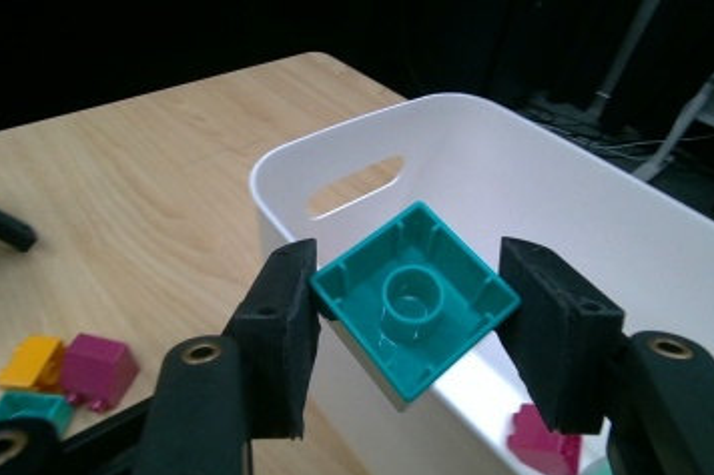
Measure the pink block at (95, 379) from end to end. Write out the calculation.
Actual size ≈ 4.2 cm
Endpoints: (88, 405), (108, 339)
Apparent size = √((108 − 88)² + (405 − 339)²) = 69 px
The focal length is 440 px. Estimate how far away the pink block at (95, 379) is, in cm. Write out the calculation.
Depth = focal length × actual size / apparent size = 440 × 4.2 / 69 = 26.8 cm
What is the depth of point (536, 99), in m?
2.185
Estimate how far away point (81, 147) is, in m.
0.434
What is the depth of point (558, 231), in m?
0.286
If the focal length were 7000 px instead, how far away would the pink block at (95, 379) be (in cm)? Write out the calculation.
Depth = focal length × actual size / apparent size = 7000 × 4.2 / 69 = 426.1 cm
